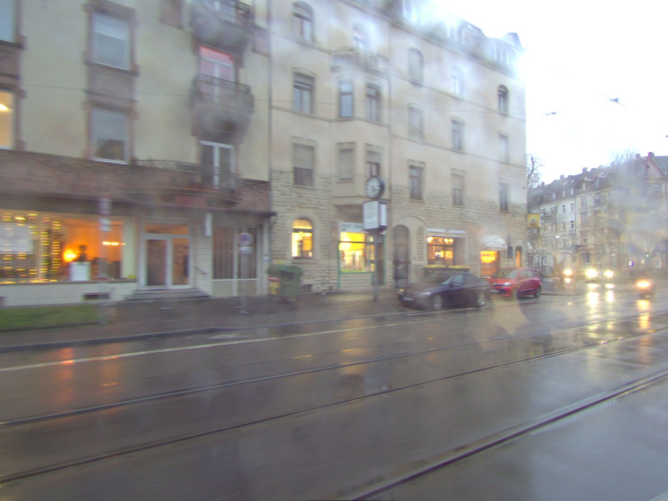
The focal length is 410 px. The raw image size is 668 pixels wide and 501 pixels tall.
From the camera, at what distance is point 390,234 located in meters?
23.2

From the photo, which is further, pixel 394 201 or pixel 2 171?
pixel 394 201

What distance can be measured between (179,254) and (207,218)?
14.5 feet

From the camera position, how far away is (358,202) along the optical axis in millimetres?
21128

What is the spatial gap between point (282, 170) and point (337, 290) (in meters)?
6.46

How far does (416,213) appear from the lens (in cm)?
2452

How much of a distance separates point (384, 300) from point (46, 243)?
1426 cm

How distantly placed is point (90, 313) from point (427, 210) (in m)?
19.0

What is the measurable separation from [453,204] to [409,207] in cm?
398

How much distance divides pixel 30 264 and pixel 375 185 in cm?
1449

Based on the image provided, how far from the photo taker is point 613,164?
136ft

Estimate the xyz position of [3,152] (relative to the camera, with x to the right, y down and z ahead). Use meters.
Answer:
(-10.97, -3.13, 14.18)

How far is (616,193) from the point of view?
42.1 meters

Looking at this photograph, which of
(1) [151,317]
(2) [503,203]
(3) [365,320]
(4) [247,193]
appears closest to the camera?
(1) [151,317]

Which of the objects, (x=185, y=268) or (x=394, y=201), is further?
(x=394, y=201)

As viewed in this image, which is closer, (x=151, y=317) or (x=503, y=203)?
(x=151, y=317)

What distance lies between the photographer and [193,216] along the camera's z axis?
17905 mm

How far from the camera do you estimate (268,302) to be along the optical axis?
1506 cm

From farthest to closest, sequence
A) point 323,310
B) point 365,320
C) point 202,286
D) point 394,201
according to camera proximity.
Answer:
point 394,201
point 365,320
point 202,286
point 323,310

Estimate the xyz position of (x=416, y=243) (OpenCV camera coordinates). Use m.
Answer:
(4.93, -0.42, 24.45)

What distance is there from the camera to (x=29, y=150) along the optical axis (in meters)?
14.6

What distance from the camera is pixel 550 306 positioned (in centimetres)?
1417

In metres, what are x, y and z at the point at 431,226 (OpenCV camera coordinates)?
(6.07, -1.43, 25.18)
